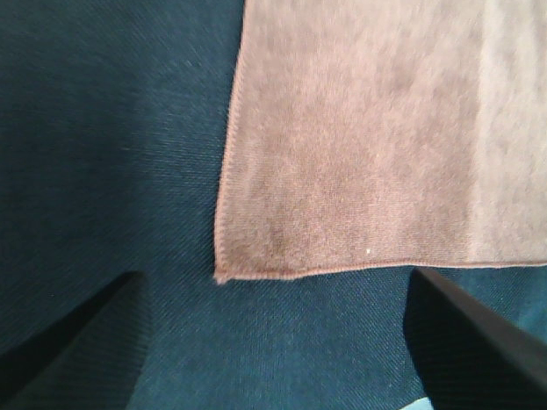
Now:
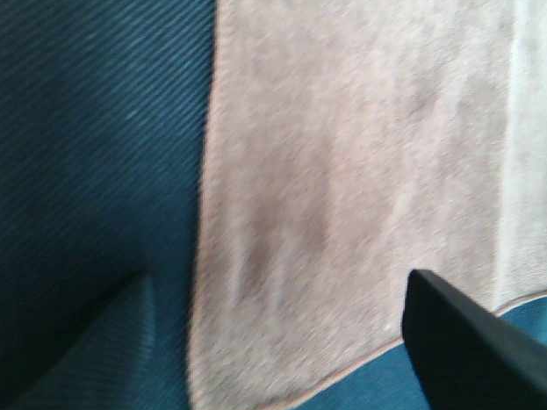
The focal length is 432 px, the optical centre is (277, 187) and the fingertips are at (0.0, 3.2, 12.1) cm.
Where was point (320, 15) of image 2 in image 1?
[317, 14]
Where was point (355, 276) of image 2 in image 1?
[340, 203]
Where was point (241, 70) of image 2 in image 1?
[259, 44]
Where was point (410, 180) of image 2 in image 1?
[389, 141]
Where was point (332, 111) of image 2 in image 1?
[324, 80]
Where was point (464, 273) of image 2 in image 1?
[439, 225]
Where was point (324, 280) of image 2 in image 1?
[315, 201]
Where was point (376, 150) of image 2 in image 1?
[360, 113]
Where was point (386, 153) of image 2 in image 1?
[368, 117]
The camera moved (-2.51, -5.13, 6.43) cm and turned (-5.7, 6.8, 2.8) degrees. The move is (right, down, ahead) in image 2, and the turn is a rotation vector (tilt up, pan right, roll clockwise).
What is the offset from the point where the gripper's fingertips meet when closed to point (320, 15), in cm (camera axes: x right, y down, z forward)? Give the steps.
In image 1: (317, 14)
Lens distortion: small
Without the rotation = (317, 14) rotated by (5.7, -6.8, -2.8) degrees = (256, -38)
Shift in x = 256 - 320 = -64 px
Pixels from centre = 256 - 277 = -21 px
Depth = (focal length * move right - pixels from centre * move ahead) / shift = (432 * (-2.51) - (-21) * 6.43) / (-64) = (-1084.32 - (-135.03)) / (-64) = -949.29 / (-64) = 14.8 cm
Right of the camera = (x - centre x) * depth / focal length = (320 - 277) * 14.8 / 432 = 1.5 cm
Down from the camera = (y - centre y) * depth / focal length = (15 - 187) * 14.8 / 432 = -5.9 cm
From the fingertips = (right, down, depth) - fingertips = (1.5, -5.9, 14.8) - (0.0, 3.2, 12.1) = (1.5, -9.1, 2.7) cm
Between the fingers? no
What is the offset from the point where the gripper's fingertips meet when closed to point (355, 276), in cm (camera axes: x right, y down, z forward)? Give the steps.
In image 1: (340, 203)
Lens distortion: small
Without the rotation = (340, 203) rotated by (5.7, -6.8, -2.8) degrees = (288, 158)
Shift in y = 158 - 276 = -118 px
Pixels from centre = 158 - 187 = -29 px
Depth = (focal length * move down - pixels from centre * move ahead) / shift = (432 * (-5.13) - (-29) * 6.43) / (-118) = (-2216.16 - (-186.47)) / (-118) = -2029.69 / (-118) = 17.2 cm
Right of the camera = (x - centre x) * depth / focal length = (355 - 277) * 17.2 / 432 = 3.1 cm
Down from the camera = (y - centre y) * depth / focal length = (276 - 187) * 17.2 / 432 = 3.5 cm
From the fingertips = (right, down, depth) - fingertips = (3.1, 3.5, 17.2) - (0.0, 3.2, 12.1) = (3.1, 0.3, 5.1) cm
Between the fingers? no
